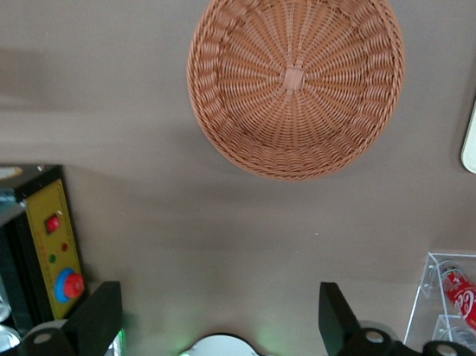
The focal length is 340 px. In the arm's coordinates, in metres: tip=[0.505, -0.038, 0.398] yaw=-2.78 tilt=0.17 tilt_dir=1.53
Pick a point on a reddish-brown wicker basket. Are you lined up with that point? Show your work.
Reddish-brown wicker basket: pixel (296, 58)
Going straight down, the gripper lands at: (255, 135)
Error right in the image: about 0.062 m
Error up in the image: about 0.112 m
Image right, in the arm's axes = (cos(yaw), sin(yaw)) = (cos(-2.78), sin(-2.78)) = (-0.935, -0.354)
Image up, in the arm's axes = (-sin(yaw), cos(yaw)) = (0.354, -0.935)
Move = error right * image right + error up * image up = 0.062 * (-0.935, -0.354) + 0.112 * (0.354, -0.935) = (-0.018, -0.127) m
Target = tip + move = (0.505, -0.038) + (-0.018, -0.127) = (0.487, -0.165) m
Distance to move = sqrt((-0.018)^2 + (-0.127)^2) = 0.128 m
Lined up (within 0.02 m)? 0.128 >= 0.02, so no
